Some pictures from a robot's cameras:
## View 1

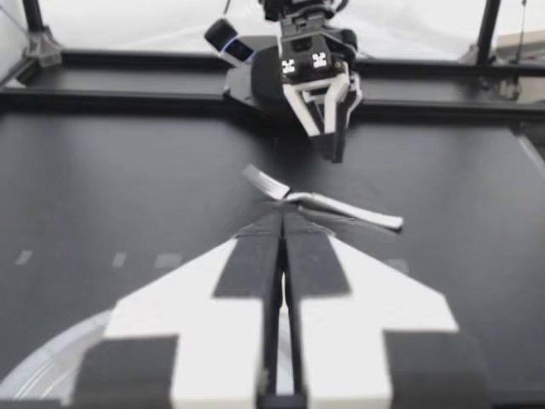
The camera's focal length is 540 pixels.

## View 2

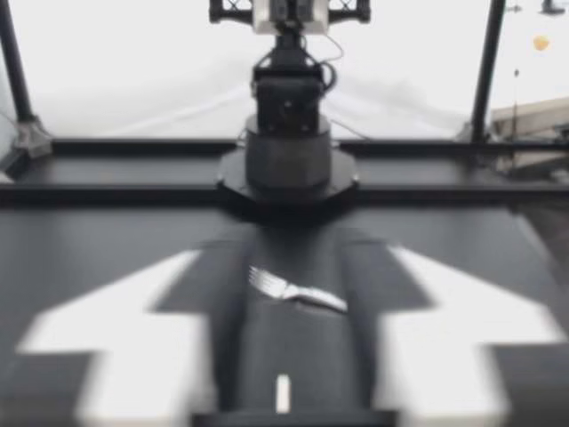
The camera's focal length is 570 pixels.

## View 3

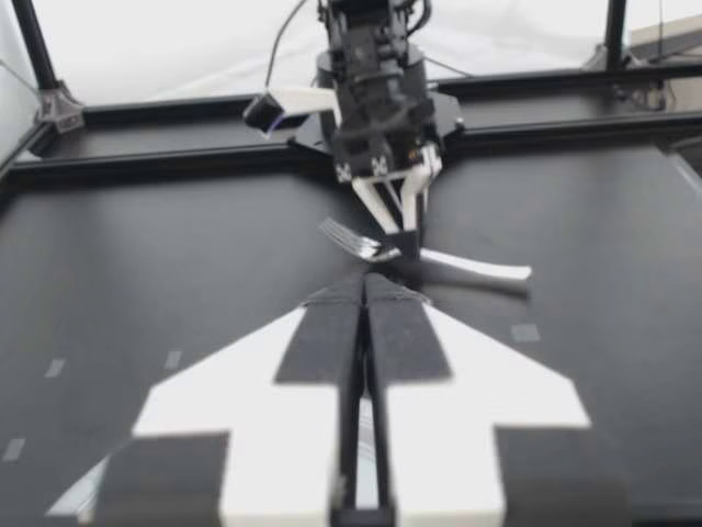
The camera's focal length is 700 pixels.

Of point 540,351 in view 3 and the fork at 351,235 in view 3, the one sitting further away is the fork at 351,235 in view 3.
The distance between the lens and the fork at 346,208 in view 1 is 56.6 cm.
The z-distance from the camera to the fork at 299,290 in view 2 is 60.1 cm.
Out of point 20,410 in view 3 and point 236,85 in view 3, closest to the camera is point 20,410 in view 3.
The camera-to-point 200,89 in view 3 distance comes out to 101.8 cm.
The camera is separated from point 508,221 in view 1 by 55.8 cm.
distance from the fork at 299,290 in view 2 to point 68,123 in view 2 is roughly 64.1 cm
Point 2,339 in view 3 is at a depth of 54.7 cm.
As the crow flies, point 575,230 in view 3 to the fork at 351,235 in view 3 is 19.5 cm.
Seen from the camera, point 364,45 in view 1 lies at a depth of 97.8 cm.
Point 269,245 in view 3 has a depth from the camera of 62.9 cm.
